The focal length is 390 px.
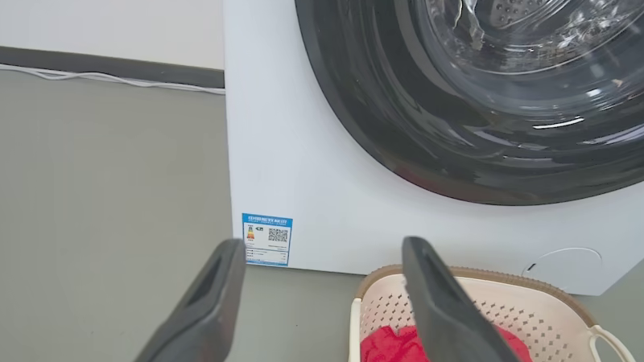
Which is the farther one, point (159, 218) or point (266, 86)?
point (159, 218)

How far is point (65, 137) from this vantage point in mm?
841

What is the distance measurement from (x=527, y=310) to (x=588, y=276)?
23.2cm

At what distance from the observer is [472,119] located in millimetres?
467

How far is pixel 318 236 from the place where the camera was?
2.035 feet

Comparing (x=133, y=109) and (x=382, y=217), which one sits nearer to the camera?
(x=382, y=217)

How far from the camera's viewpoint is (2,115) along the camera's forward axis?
2.798 feet

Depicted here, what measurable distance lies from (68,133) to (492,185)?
2.756 ft

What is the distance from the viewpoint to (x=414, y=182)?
1.664ft

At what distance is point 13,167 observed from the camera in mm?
749

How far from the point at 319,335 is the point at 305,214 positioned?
18.6 centimetres

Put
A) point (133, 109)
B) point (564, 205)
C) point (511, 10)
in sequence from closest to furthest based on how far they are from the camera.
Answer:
point (511, 10)
point (564, 205)
point (133, 109)

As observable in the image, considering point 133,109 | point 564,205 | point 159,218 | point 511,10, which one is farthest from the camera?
point 133,109

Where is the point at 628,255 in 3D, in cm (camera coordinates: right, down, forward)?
(50.1, 12.0, 61.5)

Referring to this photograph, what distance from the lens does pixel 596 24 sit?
1.420ft

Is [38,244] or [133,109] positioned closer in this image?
[38,244]

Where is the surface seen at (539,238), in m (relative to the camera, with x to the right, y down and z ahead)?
(0.340, 0.090, 0.602)

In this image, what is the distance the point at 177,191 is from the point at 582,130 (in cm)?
67.9

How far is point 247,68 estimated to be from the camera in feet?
1.546

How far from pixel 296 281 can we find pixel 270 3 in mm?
422

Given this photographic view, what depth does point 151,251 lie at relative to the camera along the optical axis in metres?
0.666

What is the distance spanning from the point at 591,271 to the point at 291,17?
0.633 m

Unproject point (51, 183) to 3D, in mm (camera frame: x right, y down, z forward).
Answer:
(-507, 4, 740)
